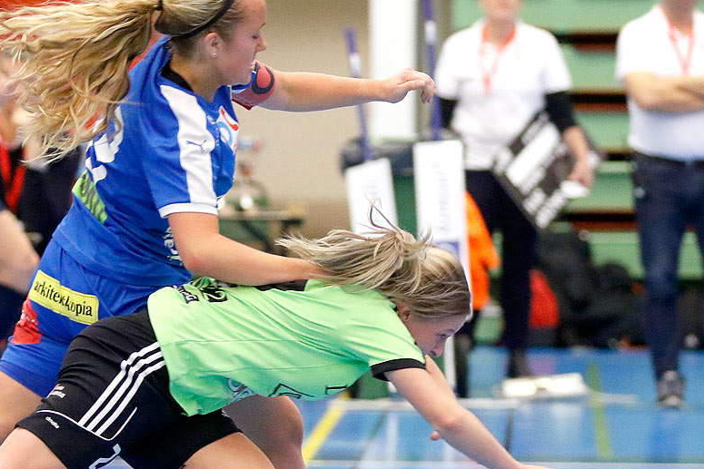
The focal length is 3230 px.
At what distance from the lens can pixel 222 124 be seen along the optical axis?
7.01 m

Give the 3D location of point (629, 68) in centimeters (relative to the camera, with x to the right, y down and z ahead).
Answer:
(135, -81, 1580)

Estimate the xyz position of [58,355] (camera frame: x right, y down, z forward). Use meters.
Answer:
(-0.69, 0.28, 7.55)

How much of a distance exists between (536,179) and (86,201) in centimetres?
896

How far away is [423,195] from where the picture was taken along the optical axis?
1524 centimetres

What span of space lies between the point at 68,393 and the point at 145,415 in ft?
0.55

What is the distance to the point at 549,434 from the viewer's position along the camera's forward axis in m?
14.0

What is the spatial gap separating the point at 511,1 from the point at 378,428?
2.98 meters

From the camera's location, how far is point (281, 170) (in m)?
35.1

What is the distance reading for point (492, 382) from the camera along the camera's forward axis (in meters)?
17.5

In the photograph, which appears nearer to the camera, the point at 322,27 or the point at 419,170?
the point at 419,170

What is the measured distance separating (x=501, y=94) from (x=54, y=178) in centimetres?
231

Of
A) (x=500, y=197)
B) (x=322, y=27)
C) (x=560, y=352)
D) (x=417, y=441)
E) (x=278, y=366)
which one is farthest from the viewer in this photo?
(x=322, y=27)

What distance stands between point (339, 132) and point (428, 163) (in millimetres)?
19814

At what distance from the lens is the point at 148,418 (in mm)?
6717

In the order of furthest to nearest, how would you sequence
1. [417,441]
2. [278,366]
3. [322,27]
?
1. [322,27]
2. [417,441]
3. [278,366]

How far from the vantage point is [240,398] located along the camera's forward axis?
713 cm

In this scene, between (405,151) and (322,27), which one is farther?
(322,27)

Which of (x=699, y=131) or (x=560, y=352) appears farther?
(x=560, y=352)

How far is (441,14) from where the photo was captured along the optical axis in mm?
25261

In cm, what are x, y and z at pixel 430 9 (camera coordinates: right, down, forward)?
(38, -111, 1588)

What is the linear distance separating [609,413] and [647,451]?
6.98 feet

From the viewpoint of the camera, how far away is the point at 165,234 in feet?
23.8
